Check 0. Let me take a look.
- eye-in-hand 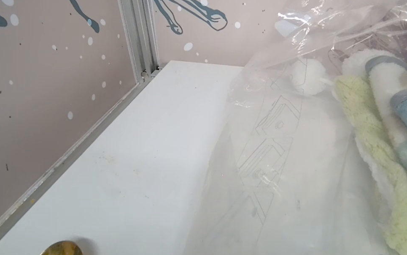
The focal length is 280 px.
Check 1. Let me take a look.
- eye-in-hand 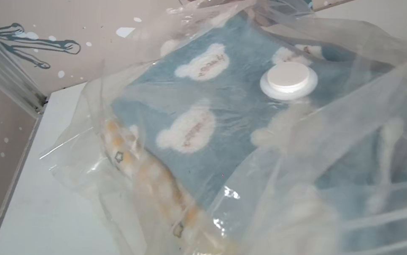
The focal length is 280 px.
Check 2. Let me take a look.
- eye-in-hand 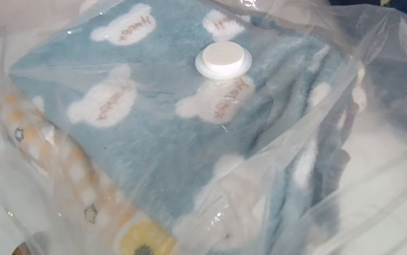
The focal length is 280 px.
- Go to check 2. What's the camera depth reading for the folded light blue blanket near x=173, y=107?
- 26.3 centimetres.
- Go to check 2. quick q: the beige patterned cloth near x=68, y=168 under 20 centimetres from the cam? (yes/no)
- no
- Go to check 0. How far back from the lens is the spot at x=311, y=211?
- About 24.5 centimetres from the camera.
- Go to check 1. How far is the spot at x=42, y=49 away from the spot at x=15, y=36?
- Somewhere around 4.8 centimetres.
